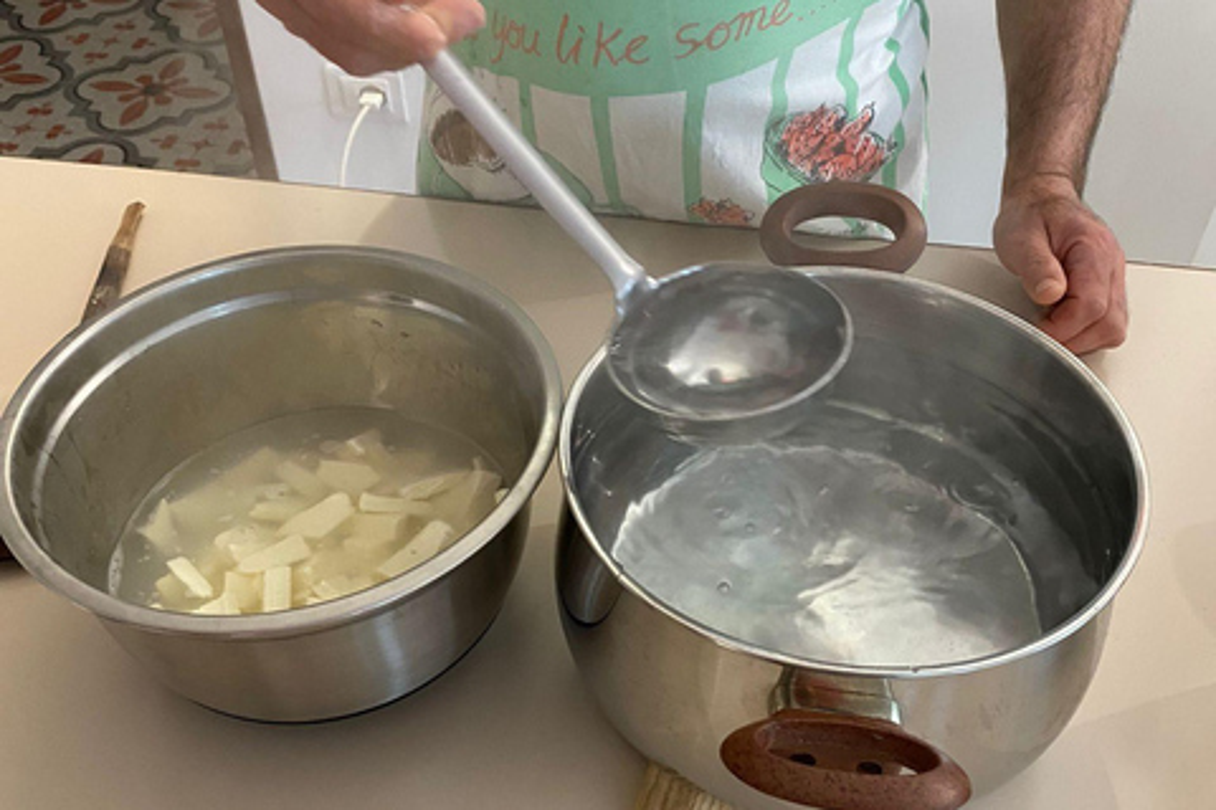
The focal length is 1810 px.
Q1. In three-dimensional space, how far apart are the wooden handle grip at <844, 208> and the pot rim at <893, 669>?
A1. Roughly 329 millimeters.

Q2. Depth estimate for the wooden handle grip at <844, 208>, please.
A2. Maybe 936 millimeters.

Q3. Out of the pot rim at <893, 669> and the metal ladle, which one is the farther away?
A3. Looks like the metal ladle.

Q4. How far is the cubed cheese at <416, 550> from me, looking through this camera?
A4. Around 829 millimeters.

Q5. Compute the depth of the spot at <761, 492> in camera coordinates.
A5. It's roughly 879 millimeters from the lens.

